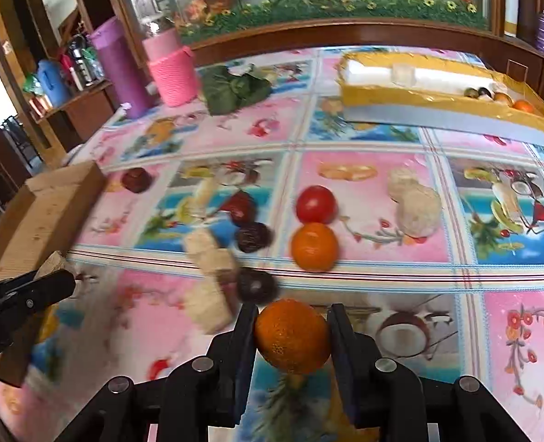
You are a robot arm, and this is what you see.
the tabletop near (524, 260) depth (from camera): 14.9 cm
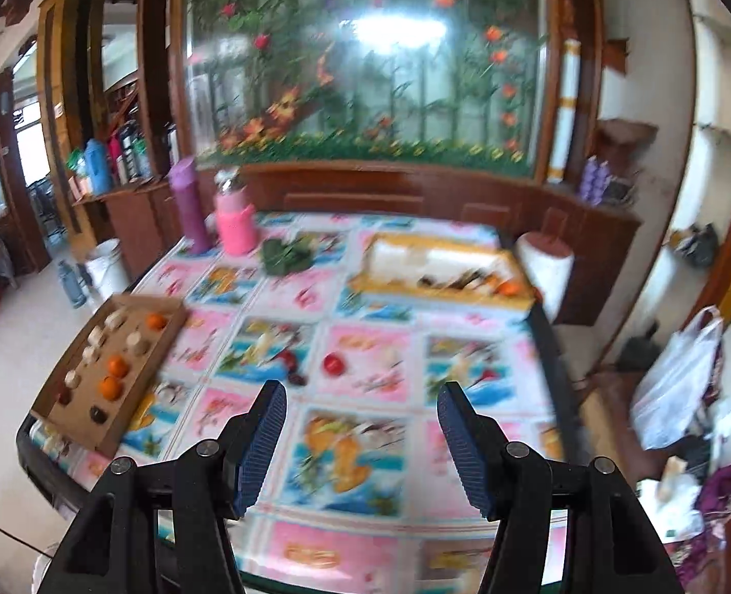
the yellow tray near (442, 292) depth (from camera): 48.3 cm
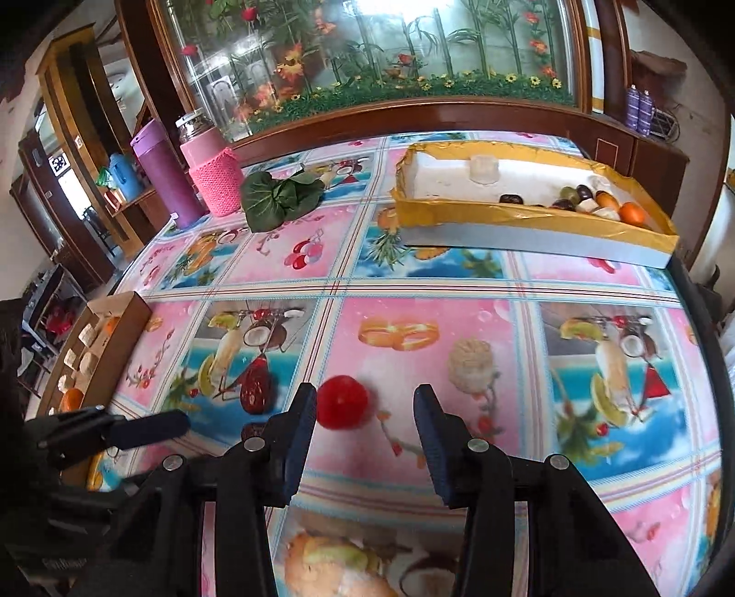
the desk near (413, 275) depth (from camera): 21.9 cm
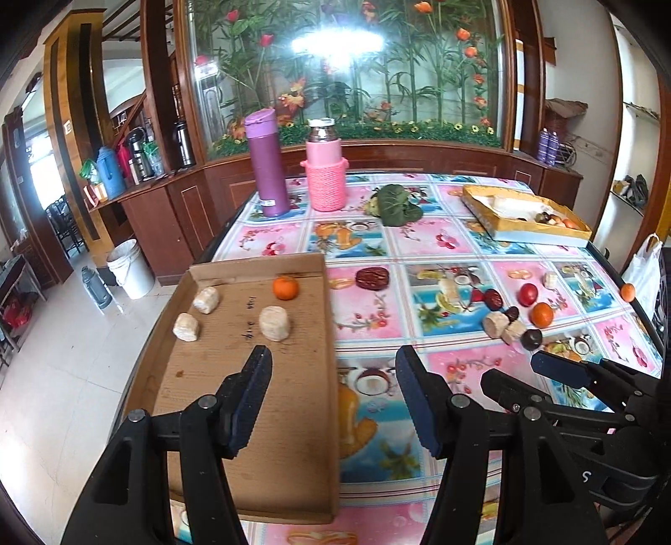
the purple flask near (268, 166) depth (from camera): 45.5 cm
